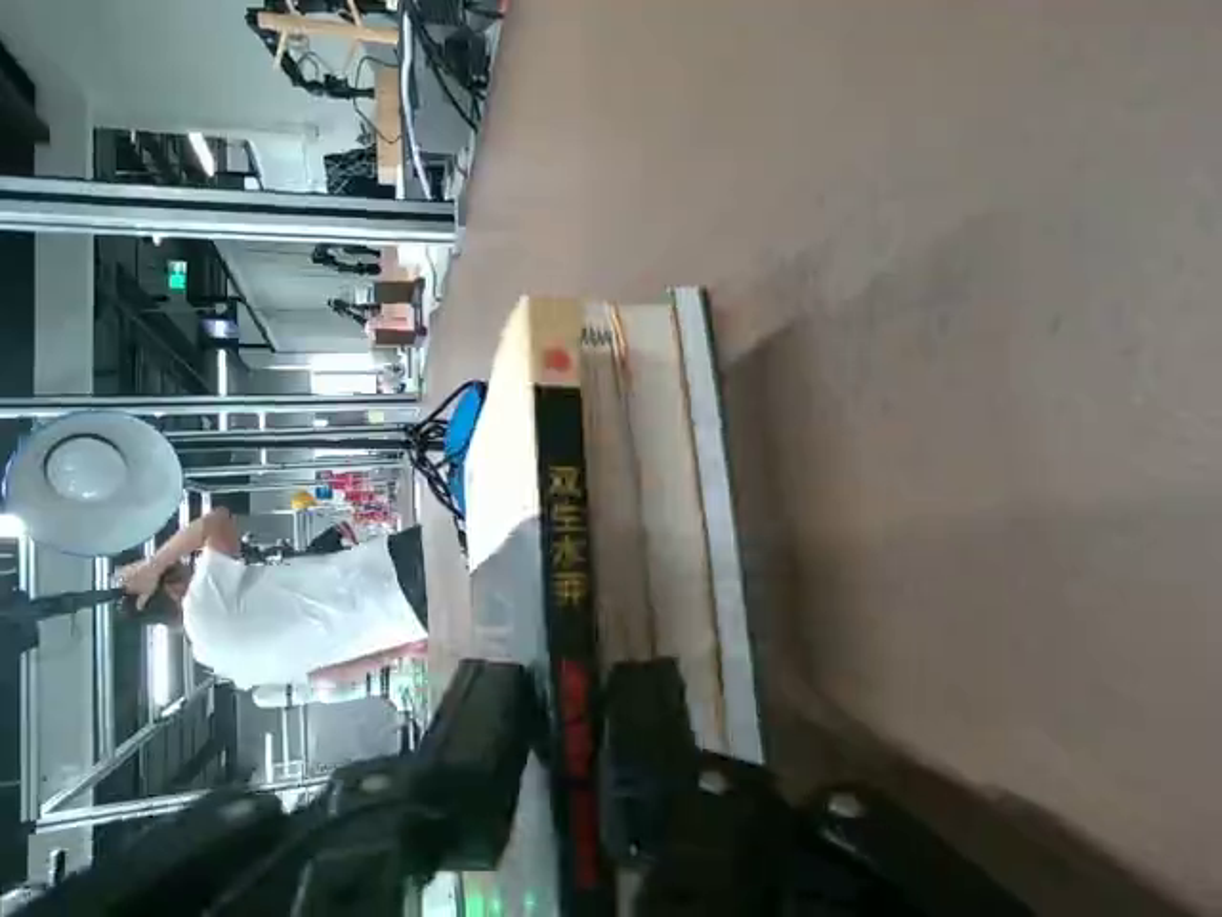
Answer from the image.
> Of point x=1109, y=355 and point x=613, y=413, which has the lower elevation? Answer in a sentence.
It's point x=1109, y=355.
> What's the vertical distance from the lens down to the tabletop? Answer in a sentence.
It's 91 mm up.
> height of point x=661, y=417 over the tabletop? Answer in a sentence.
It's 20 mm up.
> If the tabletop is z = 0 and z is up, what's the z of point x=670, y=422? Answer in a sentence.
It's 17 mm up.
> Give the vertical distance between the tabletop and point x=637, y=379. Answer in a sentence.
Its height is 26 mm.
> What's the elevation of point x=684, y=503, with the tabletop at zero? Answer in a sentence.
It's 16 mm up.
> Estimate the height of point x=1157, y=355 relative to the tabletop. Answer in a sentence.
Its height is 0 mm.
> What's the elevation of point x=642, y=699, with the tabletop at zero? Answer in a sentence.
Its height is 49 mm.
